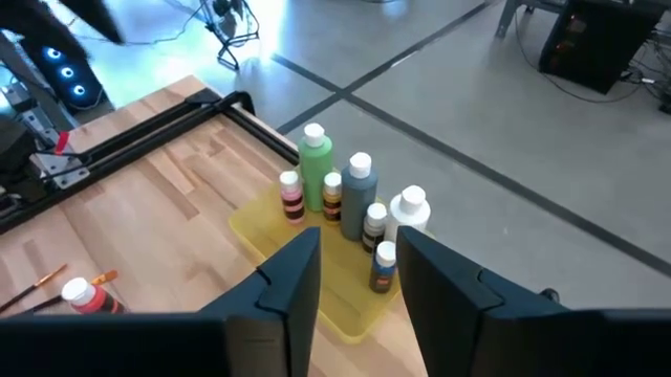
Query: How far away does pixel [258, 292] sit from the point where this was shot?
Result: approximately 0.07 m
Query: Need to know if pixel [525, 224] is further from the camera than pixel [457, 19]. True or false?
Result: false
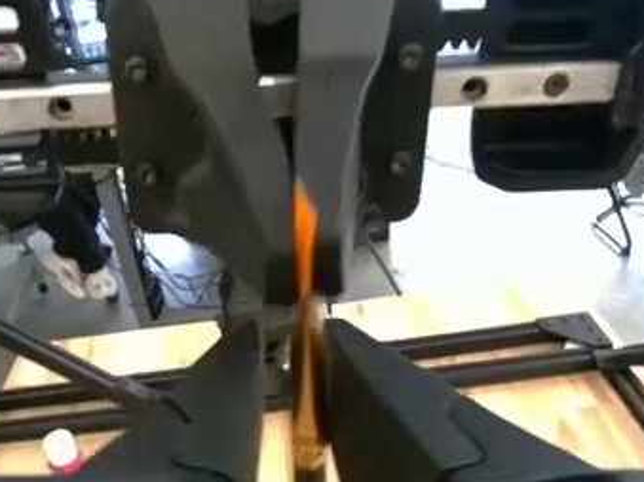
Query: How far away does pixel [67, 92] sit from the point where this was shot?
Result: approximately 0.14 m
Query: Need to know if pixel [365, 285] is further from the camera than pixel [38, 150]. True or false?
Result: true
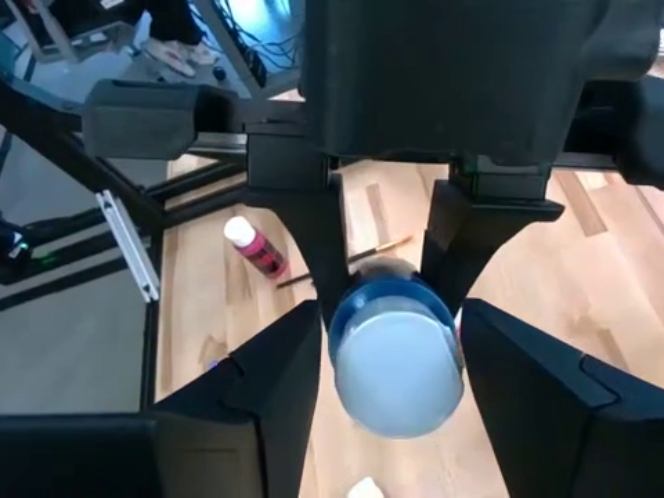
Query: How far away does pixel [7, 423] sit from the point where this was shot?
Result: approximately 0.04 m
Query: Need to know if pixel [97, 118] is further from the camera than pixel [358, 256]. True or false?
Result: false
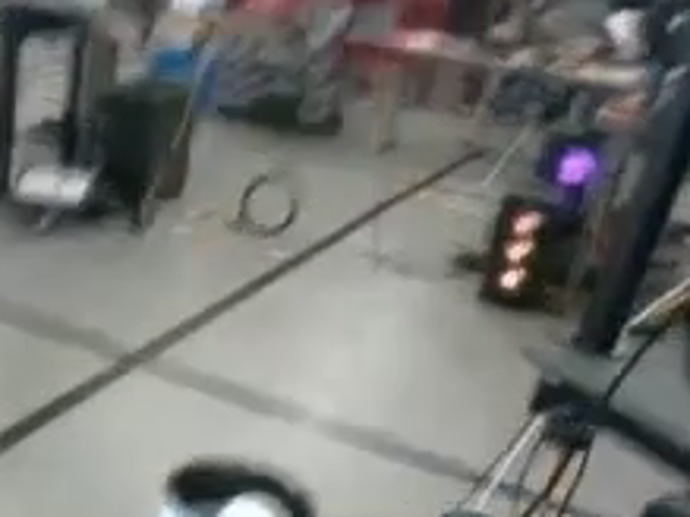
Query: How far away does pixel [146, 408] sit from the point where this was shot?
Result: approximately 3.02 m
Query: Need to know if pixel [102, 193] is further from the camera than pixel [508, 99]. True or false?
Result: false
